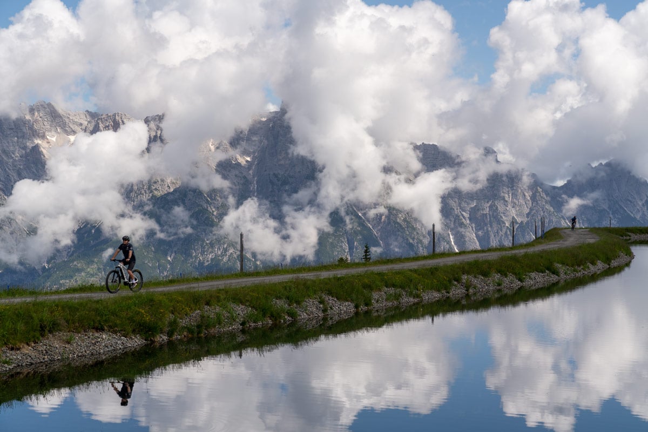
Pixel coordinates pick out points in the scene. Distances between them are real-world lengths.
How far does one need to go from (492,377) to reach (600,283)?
5179cm

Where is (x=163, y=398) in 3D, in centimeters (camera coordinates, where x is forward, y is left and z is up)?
(2761, 632, -719)

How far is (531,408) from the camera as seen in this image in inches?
1062

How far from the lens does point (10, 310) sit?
113ft

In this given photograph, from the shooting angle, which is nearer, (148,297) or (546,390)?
(546,390)

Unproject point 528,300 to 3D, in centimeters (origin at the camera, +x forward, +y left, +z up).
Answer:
(6256, -1822, -753)

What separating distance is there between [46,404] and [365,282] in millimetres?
35414

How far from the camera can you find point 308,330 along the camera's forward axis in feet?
149

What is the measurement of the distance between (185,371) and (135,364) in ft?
9.61

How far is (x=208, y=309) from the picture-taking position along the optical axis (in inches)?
1715

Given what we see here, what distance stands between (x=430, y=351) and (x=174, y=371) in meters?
13.9

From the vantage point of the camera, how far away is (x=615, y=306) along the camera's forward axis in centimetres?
5747

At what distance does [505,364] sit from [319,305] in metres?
19.5

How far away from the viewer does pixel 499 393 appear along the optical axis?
29.1m

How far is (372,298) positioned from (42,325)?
95.4 feet

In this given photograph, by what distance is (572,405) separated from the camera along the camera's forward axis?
27.3 m

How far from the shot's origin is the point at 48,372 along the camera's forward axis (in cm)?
3180

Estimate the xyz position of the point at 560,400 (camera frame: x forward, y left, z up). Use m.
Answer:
(27.95, -9.43, -7.37)

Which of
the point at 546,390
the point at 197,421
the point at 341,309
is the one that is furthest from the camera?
the point at 341,309

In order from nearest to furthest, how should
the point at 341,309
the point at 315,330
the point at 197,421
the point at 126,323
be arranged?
the point at 197,421 → the point at 126,323 → the point at 315,330 → the point at 341,309

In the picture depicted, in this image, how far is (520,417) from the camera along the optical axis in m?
25.8

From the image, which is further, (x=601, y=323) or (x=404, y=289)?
(x=404, y=289)

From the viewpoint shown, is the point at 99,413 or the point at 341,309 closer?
the point at 99,413
